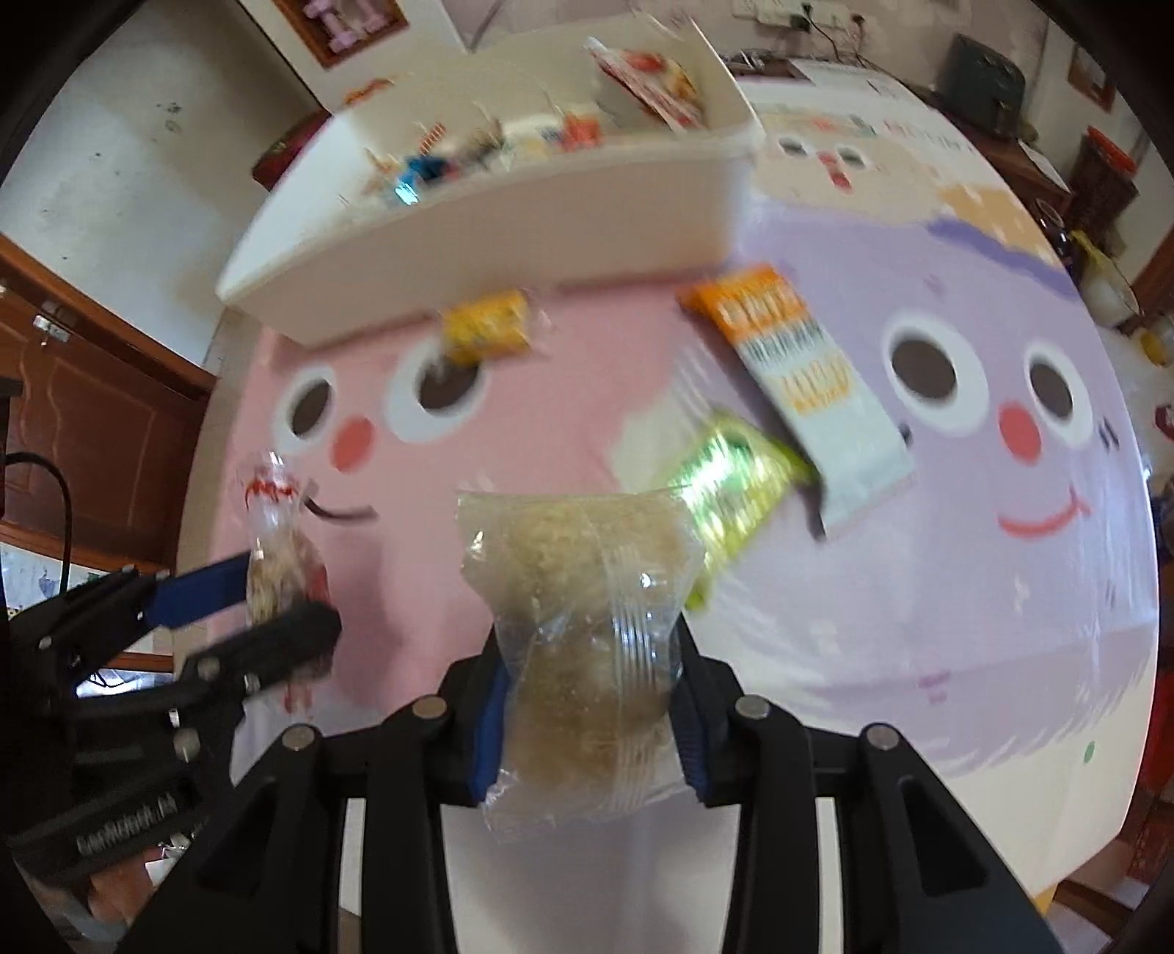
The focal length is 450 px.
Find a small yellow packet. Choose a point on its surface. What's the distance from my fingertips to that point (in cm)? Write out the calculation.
Where the fingertips would meet: at (592, 628), depth ≈ 12.9 cm
Small yellow packet: at (735, 475), depth ≈ 16.0 cm
Forward = object depth - fingertip depth = 16.0 - 12.9 = 3.1 cm
Right of the fingertips ≈ 5.3 cm
Down from the fingertips ≈ -4.8 cm
Total distance = sqrt(forward^2 + right^2 + down^2) = sqrt(3.1^2 + 5.3^2 + (-4.8)^2) = 7.8 cm
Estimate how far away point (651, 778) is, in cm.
10.3
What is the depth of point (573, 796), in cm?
10.4
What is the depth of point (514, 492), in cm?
19.9
